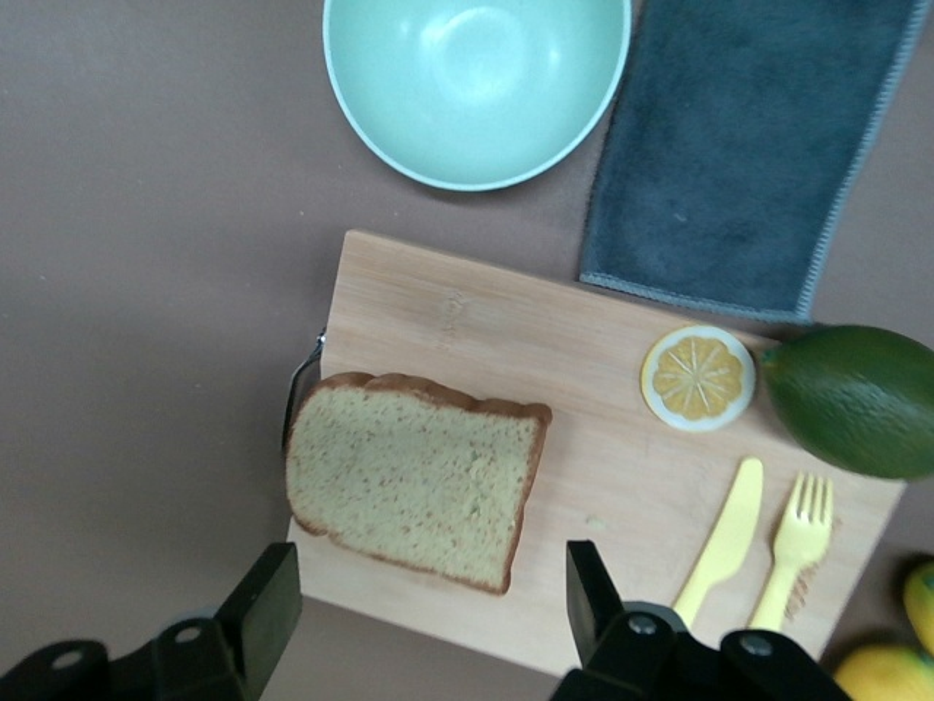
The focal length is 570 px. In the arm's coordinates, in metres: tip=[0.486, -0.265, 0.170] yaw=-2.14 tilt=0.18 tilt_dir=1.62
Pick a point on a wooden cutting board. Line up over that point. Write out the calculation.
Wooden cutting board: at (634, 485)
Spot straight below the gripper: (490, 396)
Gap right in the picture ≈ 0.081 m
Gap up in the picture ≈ -0.051 m
Picture right, in the arm's axes = (cos(yaw), sin(yaw)) = (cos(-2.14), sin(-2.14)) = (-0.539, -0.842)
Picture up, in the arm's axes = (-sin(yaw), cos(yaw)) = (0.842, -0.539)
Move = gap right × picture right + gap up × picture up = 0.081 × (-0.539, -0.842) + (-0.051) × (0.842, -0.539) = (-0.087, -0.041) m
Target = tip + move = (0.486, -0.265) + (-0.087, -0.041) = (0.399, -0.306) m
Length of the move = √((-0.087)² + (-0.041)²) = 0.096 m
Lined up to begin with (within 0.02 m)? 0.096 ≥ 0.02, so no
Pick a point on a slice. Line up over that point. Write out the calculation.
Slice: at (410, 470)
Spot straight below the gripper: (490, 396)
Gap right in the picture ≈ -0.045 m
Gap up in the picture ≈ -0.042 m
Picture right, in the arm's axes = (cos(yaw), sin(yaw)) = (cos(-2.14), sin(-2.14)) = (-0.539, -0.842)
Picture up, in the arm's axes = (-sin(yaw), cos(yaw)) = (0.842, -0.539)
Move = gap right × picture right + gap up × picture up = -0.045 × (-0.539, -0.842) + (-0.042) × (0.842, -0.539) = (-0.011, 0.061) m
Target = tip + move = (0.486, -0.265) + (-0.011, 0.061) = (0.475, -0.204) m
Length of the move = √((-0.011)² + 0.061²) = 0.062 m
Lined up to begin with (within 0.02 m)? 0.062 ≥ 0.02, so no
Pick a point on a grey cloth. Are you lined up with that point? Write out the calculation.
Grey cloth: at (753, 101)
Spot straight below the gripper: (490, 396)
Gap right in the picture ≈ 0.130 m
Gap up in the picture ≈ 0.153 m
Picture right, in the arm's axes = (cos(yaw), sin(yaw)) = (cos(-2.14), sin(-2.14)) = (-0.539, -0.842)
Picture up, in the arm's axes = (-sin(yaw), cos(yaw)) = (0.842, -0.539)
Move = gap right × picture right + gap up × picture up = 0.130 × (-0.539, -0.842) + 0.153 × (0.842, -0.539) = (0.059, -0.192) m
Target = tip + move = (0.486, -0.265) + (0.059, -0.192) = (0.545, -0.457) m
Length of the move = √(0.059² + (-0.192)²) = 0.201 m
Lined up (within 0.02 m)? 0.201 ≥ 0.02, so no
